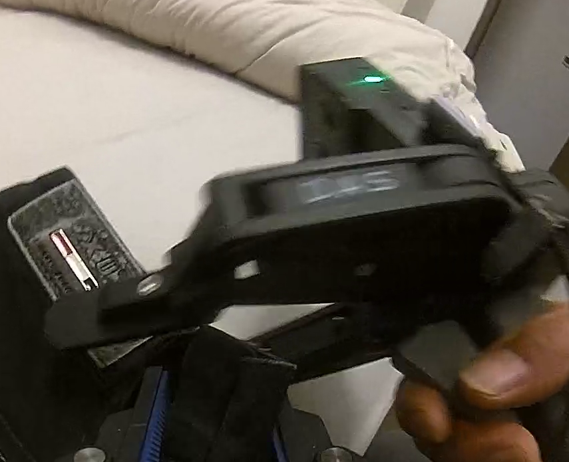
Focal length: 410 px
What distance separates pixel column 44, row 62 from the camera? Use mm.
497mm
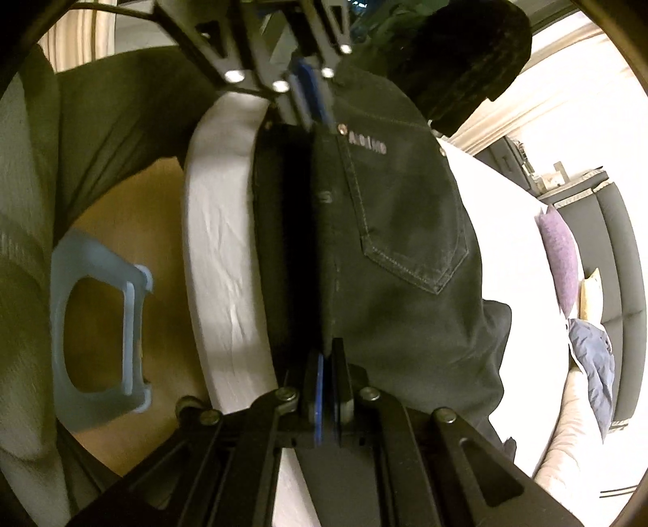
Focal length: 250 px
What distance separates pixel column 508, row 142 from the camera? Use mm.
1096mm
